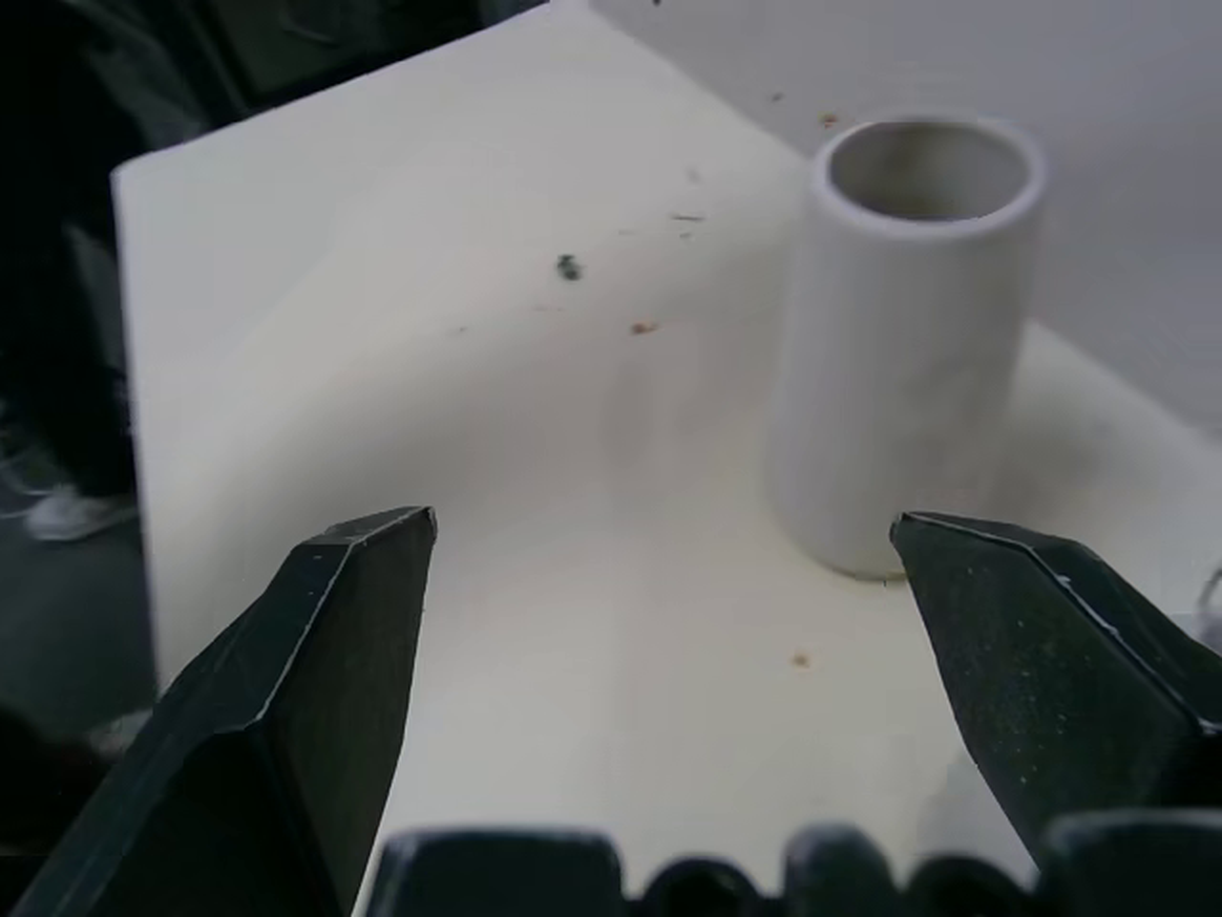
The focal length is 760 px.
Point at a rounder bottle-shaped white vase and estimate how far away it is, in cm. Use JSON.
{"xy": [913, 258], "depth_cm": 18.7}
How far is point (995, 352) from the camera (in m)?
0.214
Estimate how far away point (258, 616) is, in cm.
6.7
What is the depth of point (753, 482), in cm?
31.5
